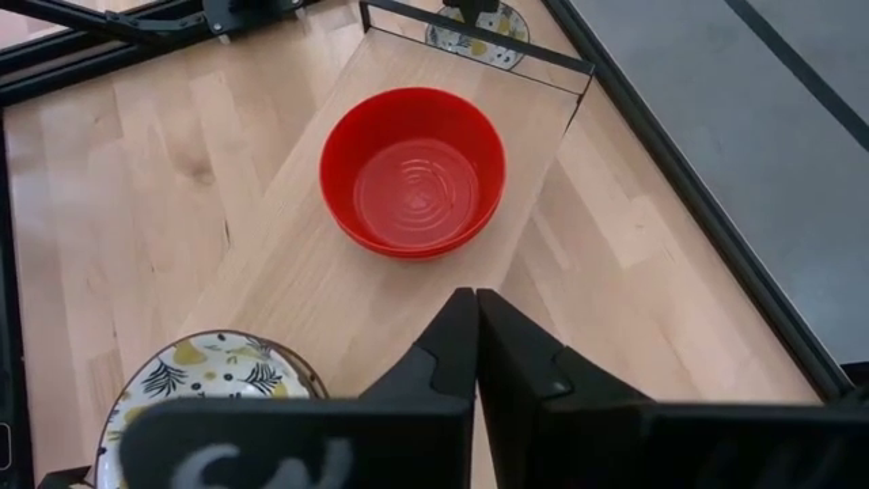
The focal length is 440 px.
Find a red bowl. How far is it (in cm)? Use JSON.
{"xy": [412, 163], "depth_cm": 33.5}
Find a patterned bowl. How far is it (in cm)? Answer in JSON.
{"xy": [219, 364], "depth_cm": 23.6}
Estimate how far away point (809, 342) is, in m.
0.42
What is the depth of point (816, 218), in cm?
135.4
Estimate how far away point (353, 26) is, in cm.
60.5
